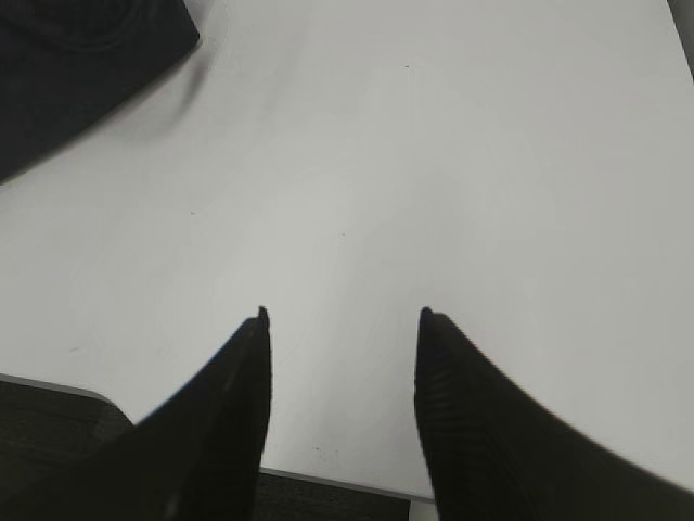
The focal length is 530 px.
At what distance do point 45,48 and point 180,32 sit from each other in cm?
14.0

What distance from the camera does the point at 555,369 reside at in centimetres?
35.7

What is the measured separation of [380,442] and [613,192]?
28.7 cm

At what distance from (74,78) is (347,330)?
26.9 cm

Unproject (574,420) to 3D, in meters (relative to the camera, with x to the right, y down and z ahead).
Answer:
(0.142, 0.114, 0.339)

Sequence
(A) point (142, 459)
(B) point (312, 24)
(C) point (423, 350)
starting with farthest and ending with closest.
(B) point (312, 24) → (C) point (423, 350) → (A) point (142, 459)

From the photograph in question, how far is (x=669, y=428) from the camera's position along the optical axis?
34.0 centimetres

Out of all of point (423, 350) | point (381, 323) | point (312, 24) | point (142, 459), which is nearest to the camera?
point (142, 459)

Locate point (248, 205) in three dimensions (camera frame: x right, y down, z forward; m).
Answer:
(-0.078, -0.027, 0.413)

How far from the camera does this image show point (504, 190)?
0.44 meters

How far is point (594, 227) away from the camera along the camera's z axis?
0.42 m

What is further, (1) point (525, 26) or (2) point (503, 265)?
(1) point (525, 26)

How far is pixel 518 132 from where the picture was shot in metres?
0.48

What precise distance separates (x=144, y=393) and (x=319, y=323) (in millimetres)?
116

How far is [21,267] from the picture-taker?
0.37 metres

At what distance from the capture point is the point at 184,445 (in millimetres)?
71

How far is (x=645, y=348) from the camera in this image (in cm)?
37.0

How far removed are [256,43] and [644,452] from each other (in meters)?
0.46

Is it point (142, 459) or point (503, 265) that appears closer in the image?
point (142, 459)

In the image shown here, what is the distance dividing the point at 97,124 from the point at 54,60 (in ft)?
0.28

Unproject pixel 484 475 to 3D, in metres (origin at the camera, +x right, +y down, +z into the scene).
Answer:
(0.018, 0.032, 0.074)

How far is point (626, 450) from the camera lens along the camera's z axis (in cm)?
33.0

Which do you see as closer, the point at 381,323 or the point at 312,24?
the point at 381,323
